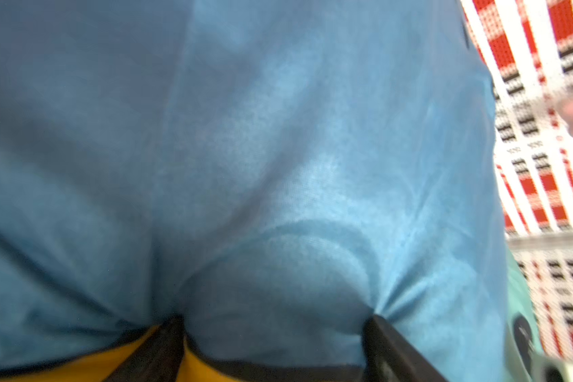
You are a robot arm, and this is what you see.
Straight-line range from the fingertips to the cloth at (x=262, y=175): 63 mm.
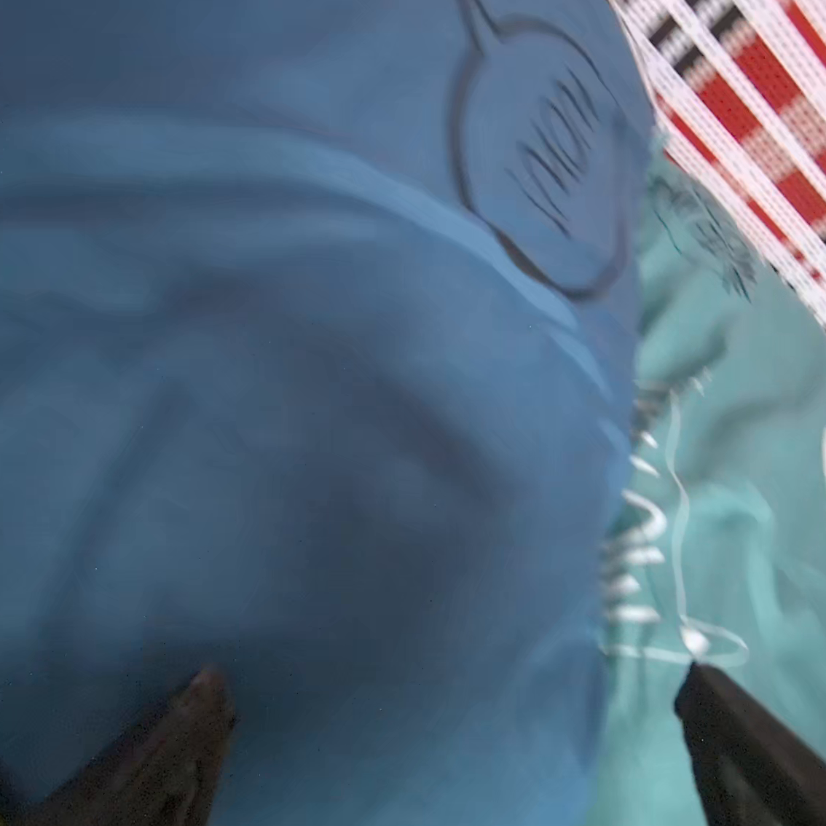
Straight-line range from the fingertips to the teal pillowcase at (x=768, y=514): 276 mm.
